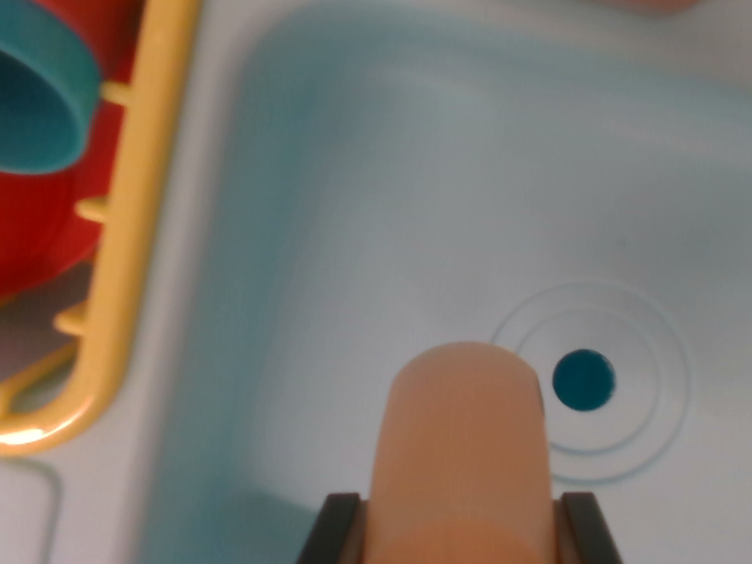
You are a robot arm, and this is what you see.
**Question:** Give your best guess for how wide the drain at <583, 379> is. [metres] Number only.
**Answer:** 0.018

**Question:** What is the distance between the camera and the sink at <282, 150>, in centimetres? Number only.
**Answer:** 23.0

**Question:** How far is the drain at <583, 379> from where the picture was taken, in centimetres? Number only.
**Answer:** 25.9

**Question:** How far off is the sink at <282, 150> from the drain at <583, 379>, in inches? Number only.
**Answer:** 4.2

